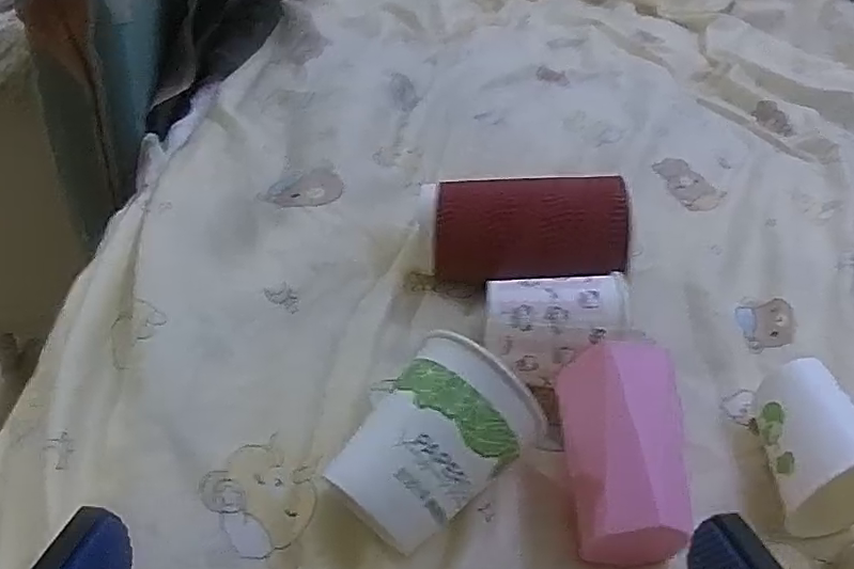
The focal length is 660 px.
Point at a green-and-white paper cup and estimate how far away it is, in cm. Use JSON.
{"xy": [436, 461], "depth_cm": 26.6}
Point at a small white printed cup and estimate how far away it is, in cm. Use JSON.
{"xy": [552, 307], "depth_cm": 33.1}
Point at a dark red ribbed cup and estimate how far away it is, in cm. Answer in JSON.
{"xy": [532, 227], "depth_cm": 38.1}
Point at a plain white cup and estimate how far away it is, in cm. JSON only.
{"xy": [825, 445], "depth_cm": 27.6}
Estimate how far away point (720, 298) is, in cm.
42.7
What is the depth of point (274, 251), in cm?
38.2
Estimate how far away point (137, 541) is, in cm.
25.3
